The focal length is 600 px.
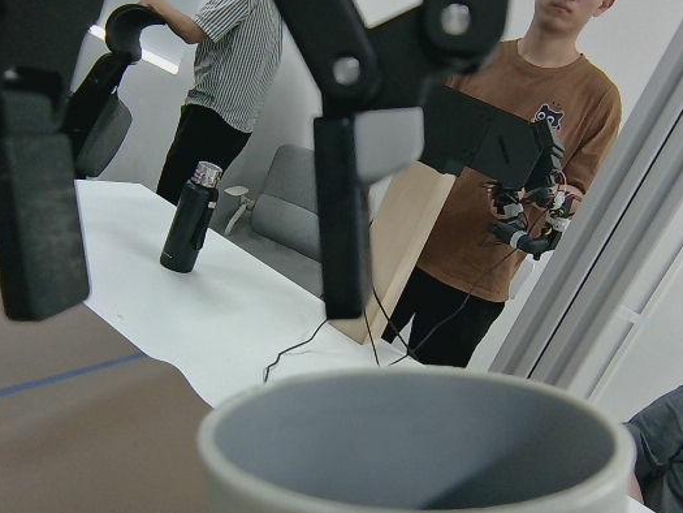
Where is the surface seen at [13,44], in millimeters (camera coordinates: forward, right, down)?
(135, -73, -47)

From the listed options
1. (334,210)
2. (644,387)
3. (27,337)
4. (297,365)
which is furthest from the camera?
(644,387)

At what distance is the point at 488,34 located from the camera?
14.6cm

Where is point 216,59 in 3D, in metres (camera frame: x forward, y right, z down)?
(2.348, -0.482, -0.761)

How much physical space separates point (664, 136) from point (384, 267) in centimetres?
84.1

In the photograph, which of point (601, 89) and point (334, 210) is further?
point (601, 89)

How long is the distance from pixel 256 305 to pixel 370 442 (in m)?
1.101

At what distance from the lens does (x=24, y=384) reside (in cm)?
60.3

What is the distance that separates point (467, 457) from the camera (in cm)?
15.8

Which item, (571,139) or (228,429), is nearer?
(228,429)

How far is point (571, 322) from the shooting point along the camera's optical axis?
46.5 centimetres

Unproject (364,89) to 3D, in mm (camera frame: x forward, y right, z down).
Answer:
(150, 6, -42)

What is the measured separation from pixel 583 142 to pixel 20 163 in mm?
1603

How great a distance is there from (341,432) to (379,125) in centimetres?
8.1

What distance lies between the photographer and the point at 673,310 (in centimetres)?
214.2

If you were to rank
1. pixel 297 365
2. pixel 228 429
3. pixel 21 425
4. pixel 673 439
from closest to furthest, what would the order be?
pixel 228 429
pixel 21 425
pixel 297 365
pixel 673 439

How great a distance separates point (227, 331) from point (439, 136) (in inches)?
21.41

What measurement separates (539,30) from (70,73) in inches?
63.80

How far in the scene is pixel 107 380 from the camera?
0.658 meters

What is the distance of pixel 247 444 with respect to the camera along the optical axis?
5.46 inches

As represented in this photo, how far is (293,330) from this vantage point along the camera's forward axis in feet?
3.938

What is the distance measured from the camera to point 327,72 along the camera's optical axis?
0.151 meters

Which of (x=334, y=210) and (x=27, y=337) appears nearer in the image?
(x=334, y=210)
